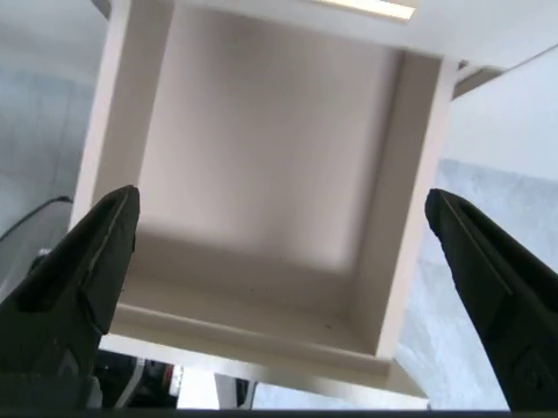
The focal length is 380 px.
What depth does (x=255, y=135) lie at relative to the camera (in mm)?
522

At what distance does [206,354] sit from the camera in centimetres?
36.8

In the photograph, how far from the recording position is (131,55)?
0.39m

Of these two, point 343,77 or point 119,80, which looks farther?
point 343,77

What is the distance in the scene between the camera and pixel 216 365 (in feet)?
1.21

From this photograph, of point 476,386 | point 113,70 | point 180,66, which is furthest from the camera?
point 476,386

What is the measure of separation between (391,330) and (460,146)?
1.484 feet

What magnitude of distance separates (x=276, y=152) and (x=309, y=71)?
0.396ft

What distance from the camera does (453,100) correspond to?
465 millimetres

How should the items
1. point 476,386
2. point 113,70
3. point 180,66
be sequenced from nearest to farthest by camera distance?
point 113,70
point 180,66
point 476,386

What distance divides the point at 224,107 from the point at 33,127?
0.57 meters

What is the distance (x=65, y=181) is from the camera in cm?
82.6

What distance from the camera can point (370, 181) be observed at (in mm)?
536

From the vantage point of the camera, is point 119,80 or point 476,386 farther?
point 476,386

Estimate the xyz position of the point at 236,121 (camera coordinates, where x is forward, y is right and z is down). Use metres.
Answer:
(0.518, -0.058, -0.120)

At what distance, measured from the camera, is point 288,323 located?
1.485 feet

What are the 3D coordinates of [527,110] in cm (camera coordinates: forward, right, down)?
(46.0, 29.0, -11.5)

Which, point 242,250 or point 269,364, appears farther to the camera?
point 242,250

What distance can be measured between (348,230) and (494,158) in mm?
429

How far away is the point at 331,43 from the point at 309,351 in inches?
15.68

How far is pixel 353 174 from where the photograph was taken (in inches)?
21.08

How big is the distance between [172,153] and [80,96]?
18.52 inches

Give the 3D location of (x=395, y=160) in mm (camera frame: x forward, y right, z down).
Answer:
(474, 142, -59)
